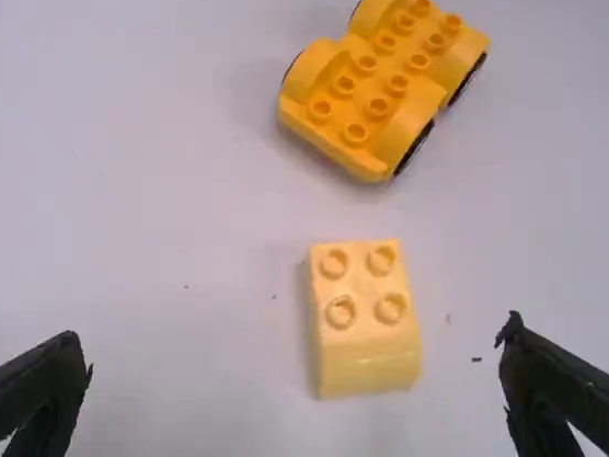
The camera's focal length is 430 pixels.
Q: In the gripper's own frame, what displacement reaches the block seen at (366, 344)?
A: Right 23 mm / down 26 mm / forward 29 mm.
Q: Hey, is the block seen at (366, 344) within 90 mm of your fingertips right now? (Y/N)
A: Y.
